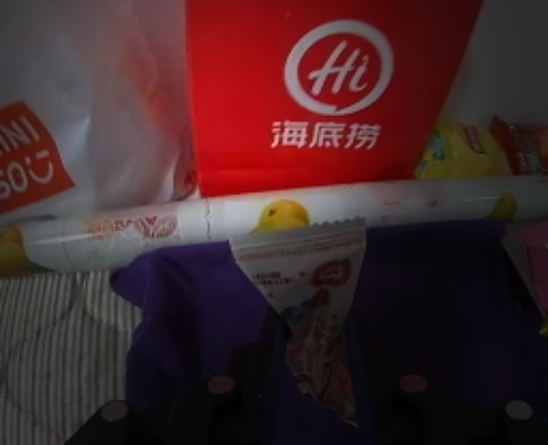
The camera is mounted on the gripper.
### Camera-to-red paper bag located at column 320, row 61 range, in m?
0.237

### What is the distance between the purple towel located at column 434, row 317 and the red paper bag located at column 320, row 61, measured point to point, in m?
0.232

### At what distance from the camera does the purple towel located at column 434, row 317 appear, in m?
0.274

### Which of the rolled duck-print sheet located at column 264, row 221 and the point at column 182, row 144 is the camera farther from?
point at column 182, row 144

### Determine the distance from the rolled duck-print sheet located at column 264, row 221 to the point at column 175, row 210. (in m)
0.070

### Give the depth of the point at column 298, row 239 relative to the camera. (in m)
0.088

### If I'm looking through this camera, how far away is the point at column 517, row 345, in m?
0.247

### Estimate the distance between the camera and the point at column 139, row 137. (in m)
0.267

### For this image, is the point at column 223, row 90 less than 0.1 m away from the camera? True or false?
False

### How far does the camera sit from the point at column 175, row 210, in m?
0.268

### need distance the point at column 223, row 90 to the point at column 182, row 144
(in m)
0.096

